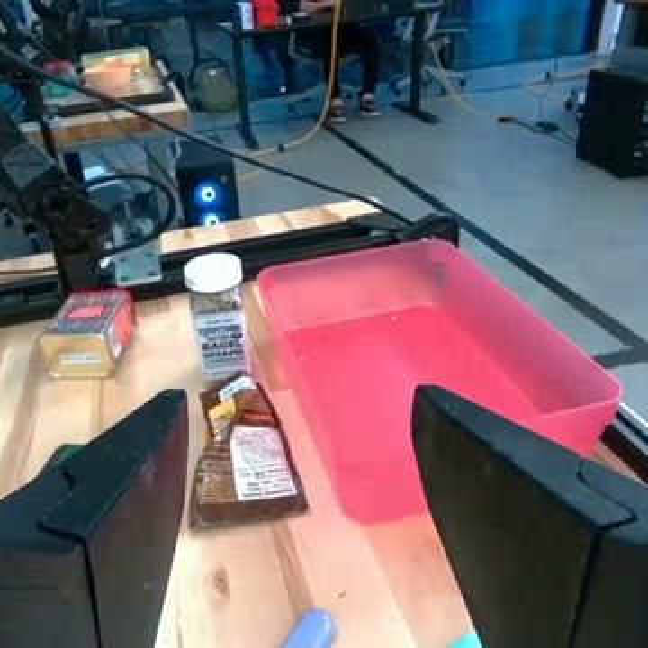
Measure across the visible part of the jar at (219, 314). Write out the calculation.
Real span ≈ 4.1 cm
Endpoints: (194, 320), (243, 310)
Span in the image = √((243 - 194)² + (320 - 310)²) = 50 px
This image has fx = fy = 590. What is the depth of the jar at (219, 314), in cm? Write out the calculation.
Depth = focal length × real span / span in the image = 590 × 4.1 / 50 = 48.4 cm
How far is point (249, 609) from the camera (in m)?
0.34
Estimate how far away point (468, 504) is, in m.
0.09
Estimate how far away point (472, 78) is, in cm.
525.0
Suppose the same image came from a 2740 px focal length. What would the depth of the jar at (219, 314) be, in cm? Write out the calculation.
Depth = focal length × real span / span in the image = 2740 × 4.1 / 50 = 224.7 cm
